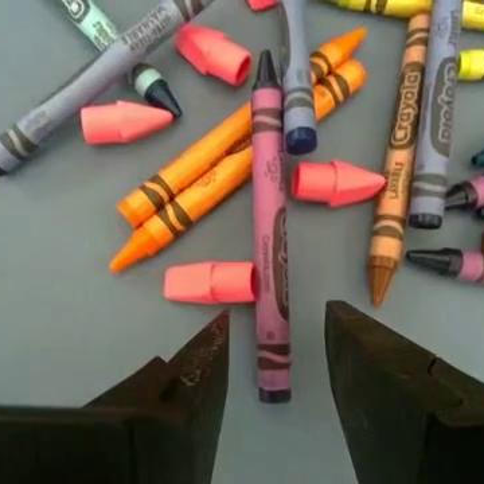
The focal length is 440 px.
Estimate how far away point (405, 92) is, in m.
0.127
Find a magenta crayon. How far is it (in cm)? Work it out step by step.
Location: (266, 101)
Edges: (265, 50), (274, 402)
Span in the image = sqrt((274 - 265)^2 + (402 - 50)^2) = 352 px
Physical span: about 9.5 cm
Distance from the camera = focal length * physical span / span in the image = 440 * 9.5 / 352 = 11.9 cm
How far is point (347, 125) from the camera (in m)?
0.130
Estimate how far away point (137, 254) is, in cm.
11.5
